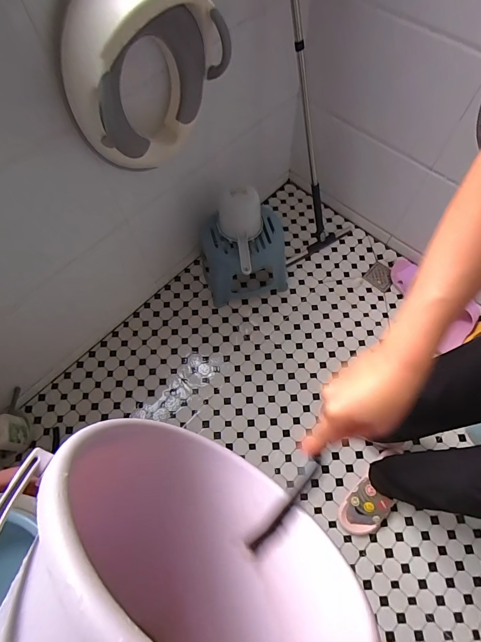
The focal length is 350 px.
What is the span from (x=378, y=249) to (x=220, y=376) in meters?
1.08

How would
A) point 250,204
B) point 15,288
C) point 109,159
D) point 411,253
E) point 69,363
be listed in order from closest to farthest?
point 109,159
point 15,288
point 250,204
point 69,363
point 411,253

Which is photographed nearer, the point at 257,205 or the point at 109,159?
the point at 109,159

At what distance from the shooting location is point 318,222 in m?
1.40

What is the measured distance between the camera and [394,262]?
1.33 m

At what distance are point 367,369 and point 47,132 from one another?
69.7cm

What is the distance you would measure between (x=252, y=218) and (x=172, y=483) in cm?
86.6

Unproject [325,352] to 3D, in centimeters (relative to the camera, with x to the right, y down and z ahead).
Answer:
(8.6, 3.2, 35.0)

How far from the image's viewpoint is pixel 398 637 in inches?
15.37

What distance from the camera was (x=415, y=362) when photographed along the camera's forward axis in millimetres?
293

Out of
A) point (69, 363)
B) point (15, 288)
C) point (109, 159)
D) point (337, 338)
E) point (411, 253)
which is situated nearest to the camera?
point (337, 338)

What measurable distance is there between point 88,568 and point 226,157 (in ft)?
3.88

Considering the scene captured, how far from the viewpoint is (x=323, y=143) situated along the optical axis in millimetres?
1248

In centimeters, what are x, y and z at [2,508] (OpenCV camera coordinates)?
(-15.4, 12.1, 22.4)

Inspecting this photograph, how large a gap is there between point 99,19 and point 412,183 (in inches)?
41.73

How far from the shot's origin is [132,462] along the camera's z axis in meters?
0.35

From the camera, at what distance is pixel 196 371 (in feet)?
1.73

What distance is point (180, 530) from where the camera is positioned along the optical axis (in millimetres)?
359

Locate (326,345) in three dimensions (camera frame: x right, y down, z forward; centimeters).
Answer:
(8.7, 2.4, 35.4)

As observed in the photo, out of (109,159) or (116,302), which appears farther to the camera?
(116,302)

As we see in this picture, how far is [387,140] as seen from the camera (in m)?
1.19

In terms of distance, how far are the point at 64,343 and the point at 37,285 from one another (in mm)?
250

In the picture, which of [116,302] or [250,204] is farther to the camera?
[116,302]
